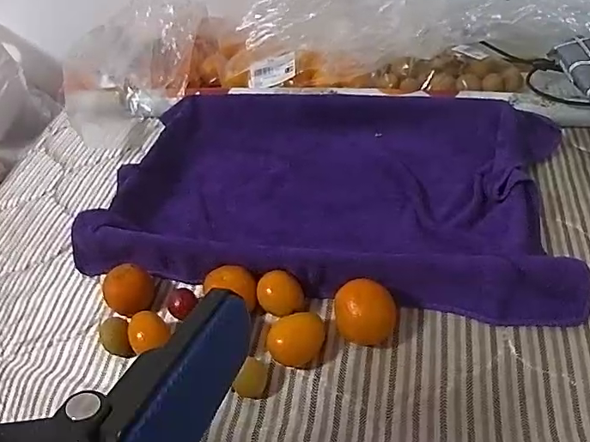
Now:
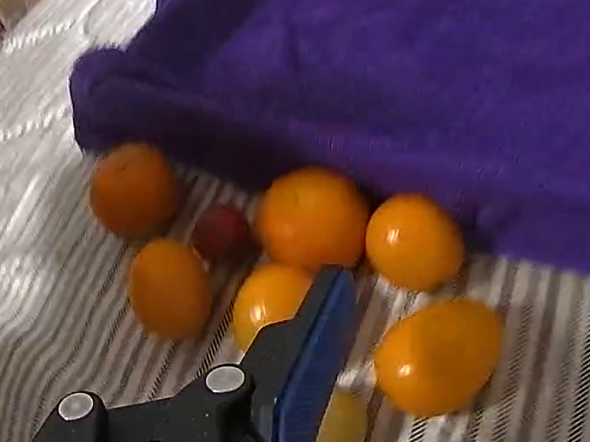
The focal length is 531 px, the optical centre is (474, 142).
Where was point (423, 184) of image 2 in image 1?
[281, 264]
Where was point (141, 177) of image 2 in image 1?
[132, 280]
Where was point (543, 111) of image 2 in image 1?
[342, 226]
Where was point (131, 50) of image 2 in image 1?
[111, 210]
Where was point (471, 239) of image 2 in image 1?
[306, 288]
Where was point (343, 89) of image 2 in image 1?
[236, 227]
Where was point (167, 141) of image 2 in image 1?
[141, 261]
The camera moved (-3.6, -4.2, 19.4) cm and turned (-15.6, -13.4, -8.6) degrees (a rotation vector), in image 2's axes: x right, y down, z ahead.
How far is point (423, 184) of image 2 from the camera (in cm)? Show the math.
Same point in image 1: (281, 264)
Lens distortion: too large to triangulate
Estimated depth ≈ 17.1 cm
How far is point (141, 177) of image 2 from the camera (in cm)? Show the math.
Same point in image 1: (132, 280)
Lens distortion: too large to triangulate
Estimated depth ≈ 17.9 cm
